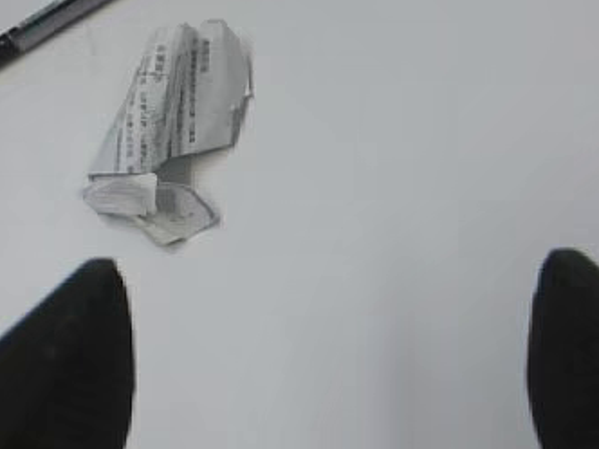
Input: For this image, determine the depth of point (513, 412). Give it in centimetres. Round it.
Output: 30 centimetres
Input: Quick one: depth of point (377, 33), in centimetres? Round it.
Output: 34 centimetres
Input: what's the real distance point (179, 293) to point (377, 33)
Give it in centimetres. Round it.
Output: 13 centimetres
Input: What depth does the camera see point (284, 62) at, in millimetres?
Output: 339 millimetres
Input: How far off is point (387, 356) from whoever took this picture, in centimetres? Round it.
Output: 31 centimetres
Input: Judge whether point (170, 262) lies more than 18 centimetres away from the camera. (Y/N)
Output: Y
